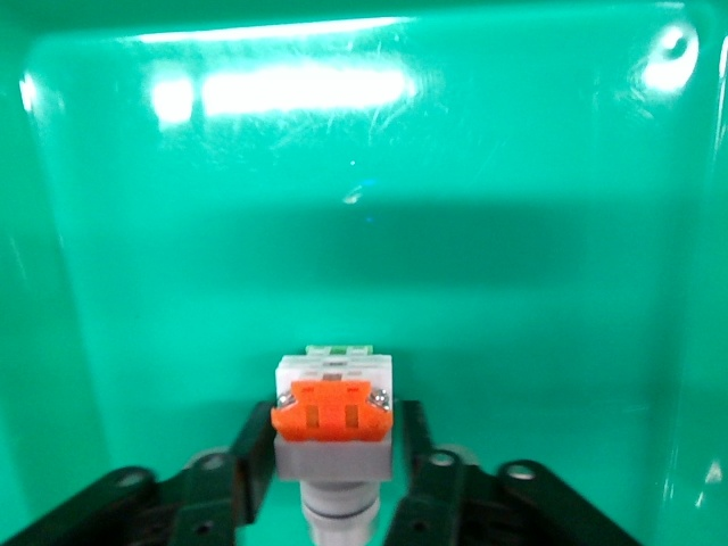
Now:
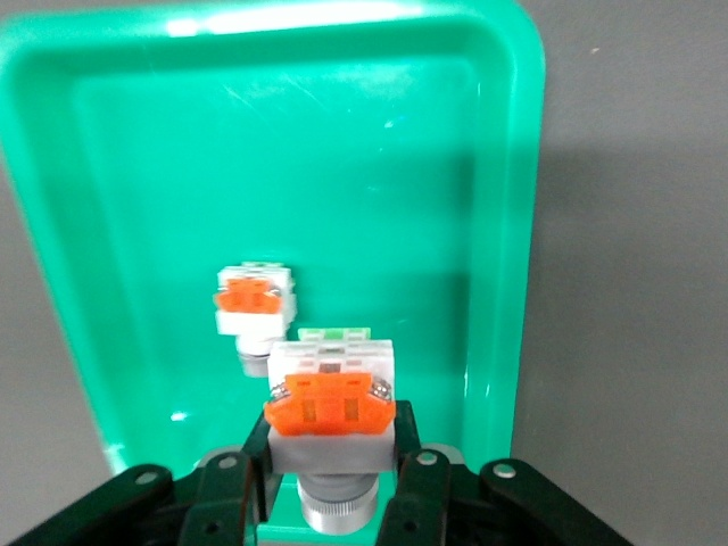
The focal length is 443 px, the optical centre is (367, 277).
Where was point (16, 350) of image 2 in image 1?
out of view
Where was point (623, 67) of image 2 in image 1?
out of view
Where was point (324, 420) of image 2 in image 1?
moved
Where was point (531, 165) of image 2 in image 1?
out of view
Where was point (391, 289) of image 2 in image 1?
[545, 386]
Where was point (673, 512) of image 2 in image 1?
out of view
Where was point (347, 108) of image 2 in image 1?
[498, 89]
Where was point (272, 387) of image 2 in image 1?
moved
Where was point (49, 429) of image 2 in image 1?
out of view
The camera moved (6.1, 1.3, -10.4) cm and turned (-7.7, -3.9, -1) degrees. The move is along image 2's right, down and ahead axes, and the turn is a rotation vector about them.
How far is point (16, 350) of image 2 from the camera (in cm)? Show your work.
Match in image 1: out of view, so can't triangulate
Depth by eye ≈ 31.2 cm
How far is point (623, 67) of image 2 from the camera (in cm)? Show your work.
Match in image 1: out of view, so can't triangulate
Depth by eye ≈ 20.9 cm
